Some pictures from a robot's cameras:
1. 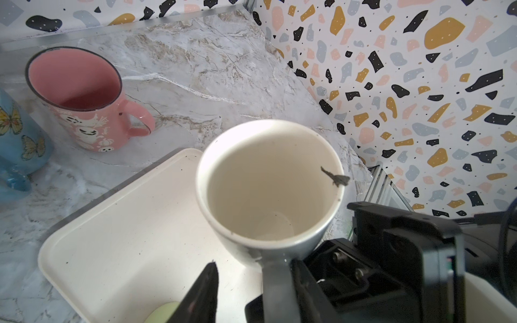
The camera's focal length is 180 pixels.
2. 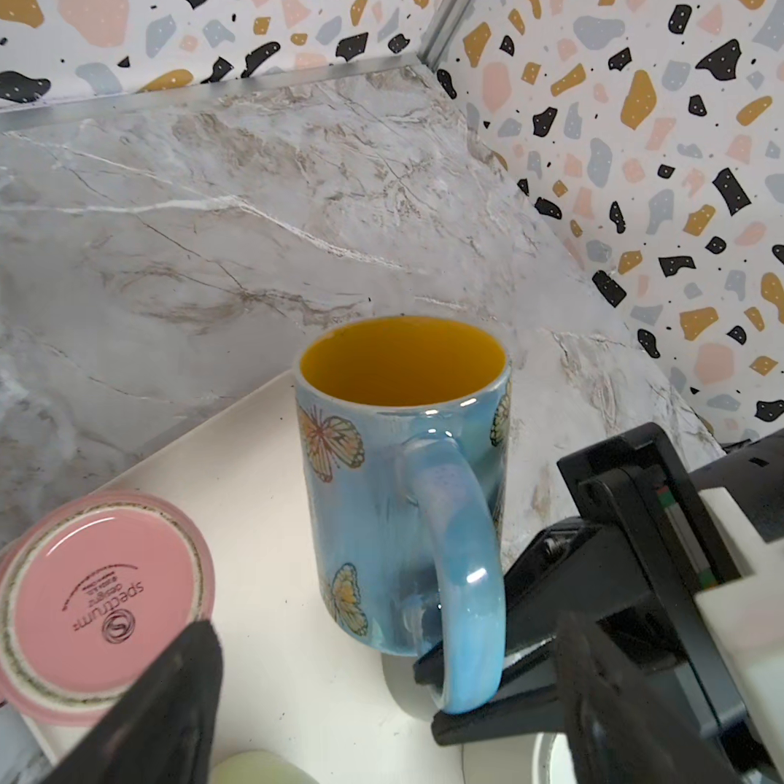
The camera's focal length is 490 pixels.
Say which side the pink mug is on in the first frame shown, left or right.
left
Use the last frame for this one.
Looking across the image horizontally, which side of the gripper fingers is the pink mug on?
left
